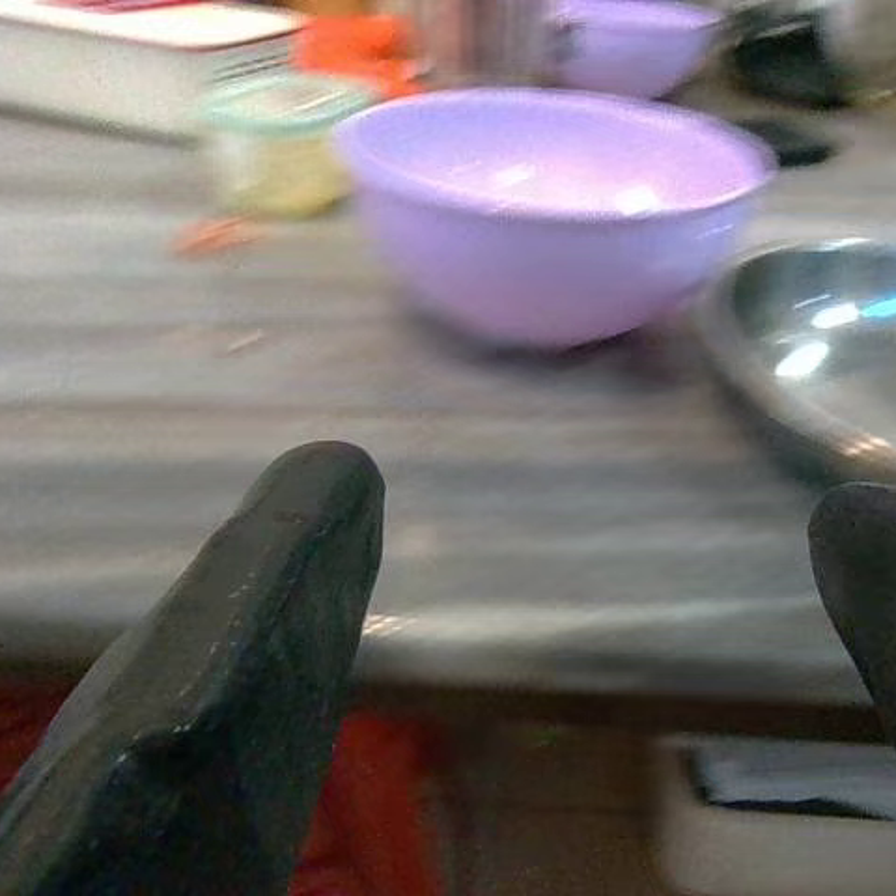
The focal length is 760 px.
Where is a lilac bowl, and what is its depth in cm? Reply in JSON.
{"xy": [549, 219], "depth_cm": 20.2}
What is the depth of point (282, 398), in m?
0.221
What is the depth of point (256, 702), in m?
0.060
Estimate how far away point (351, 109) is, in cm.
32.9
